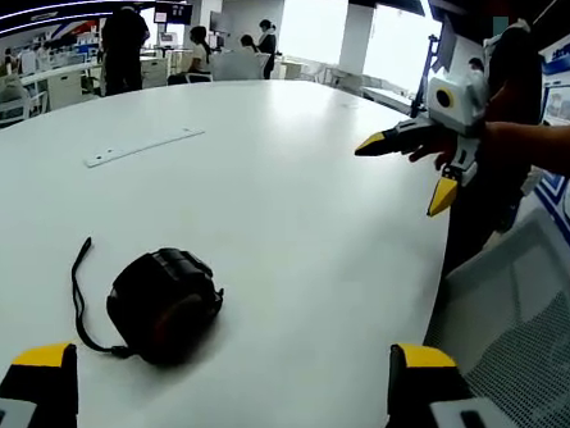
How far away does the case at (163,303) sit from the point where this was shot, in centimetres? Estimated at 15.6 centimetres.
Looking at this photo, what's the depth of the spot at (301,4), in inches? Close to 198.1 inches.
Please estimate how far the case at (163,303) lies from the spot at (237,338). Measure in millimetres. Around 92 millimetres.
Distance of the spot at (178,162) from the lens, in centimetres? Its depth is about 46.1 centimetres.
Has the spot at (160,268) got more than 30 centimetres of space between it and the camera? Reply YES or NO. NO
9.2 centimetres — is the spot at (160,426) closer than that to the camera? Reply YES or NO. NO
